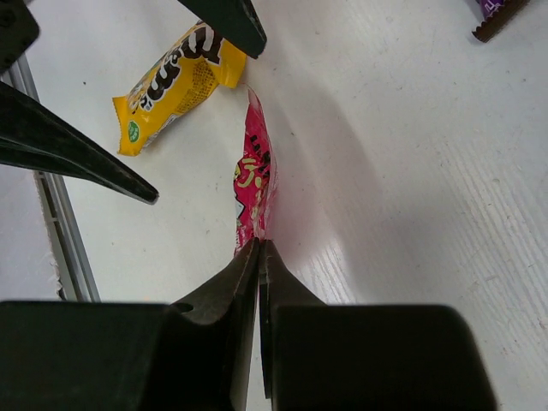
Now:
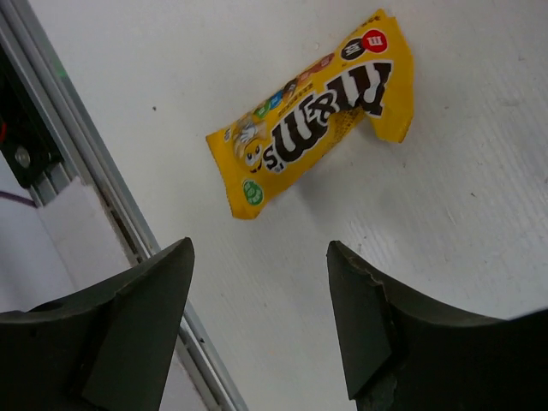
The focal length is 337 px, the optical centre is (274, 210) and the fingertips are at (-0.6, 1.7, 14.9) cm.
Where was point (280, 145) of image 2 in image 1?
[149, 87]
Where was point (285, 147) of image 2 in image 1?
[152, 88]
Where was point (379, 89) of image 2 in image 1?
[216, 44]
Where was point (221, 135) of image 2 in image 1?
[125, 97]
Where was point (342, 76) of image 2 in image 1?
[190, 34]
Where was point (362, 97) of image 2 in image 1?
[201, 46]
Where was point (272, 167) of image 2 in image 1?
[144, 105]
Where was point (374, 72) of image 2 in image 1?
[210, 30]
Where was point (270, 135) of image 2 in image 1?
[148, 85]
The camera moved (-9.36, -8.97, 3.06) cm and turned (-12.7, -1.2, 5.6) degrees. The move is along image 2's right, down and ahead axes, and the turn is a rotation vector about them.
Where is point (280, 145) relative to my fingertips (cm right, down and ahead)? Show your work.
Same point in image 1: (149, 87)
Lens distortion: small
Corrected for the turn = (149, 87) rotated by (12.7, 1.2, -5.6) degrees = (127, 10)
Shift in x = 127 − 280 = -153 px
Pixels from centre = 127 − 274 = -147 px
Depth = (focal length × move right − pixels from centre × move ahead) ÷ shift = (337 × (-9.36) − (-147) × 3.06) ÷ (-153) = (-3154.32 − (-449.82)) ÷ (-153) = -2704.5 ÷ (-153) = 17.7 cm
Right of the camera = (x − centre x) × depth ÷ focal length = (280 − 274) × 17.7 ÷ 337 = 0.3 cm
Down from the camera = (y − centre y) × depth ÷ focal length = (145 − 210) × 17.7 ÷ 337 = -3.4 cm
From the fingertips = (right, down, depth) − fingertips = (0.3, -3.4, 17.7) − (-0.6, 1.7, 14.9) = (0.9, -5.1, 2.8) cm
Is that point where the fingertips would close? no
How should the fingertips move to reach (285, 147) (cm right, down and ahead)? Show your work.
Same point in image 1: (152, 88)
Lens distortion: small
Corrected for the turn = (152, 88) rotated by (12.7, 1.2, -5.6) degrees = (131, 10)
Shift in x = 131 − 285 = -154 px
Pixels from centre = 131 − 274 = -143 px
Depth = (focal length × move right − pixels from centre × move ahead) ÷ shift = (337 × (-9.36) − (-143) × 3.06) ÷ (-154) = (-3154.32 − (-437.58)) ÷ (-154) = -2716.74 ÷ (-154) = 17.6 cm
Right of the camera = (x − centre x) × depth ÷ focal length = (285 − 274) × 17.6 ÷ 337 = 0.6 cm
Down from the camera = (y − centre y) × depth ÷ focal length = (147 − 210) × 17.6 ÷ 337 = -3.3 cm
From the fingertips = (right, down, depth) − fingertips = (0.6, -3.3, 17.6) − (-0.6, 1.7, 14.9) = (1.2, -5.0, 2.7) cm
Is that point where the fingertips would close? no
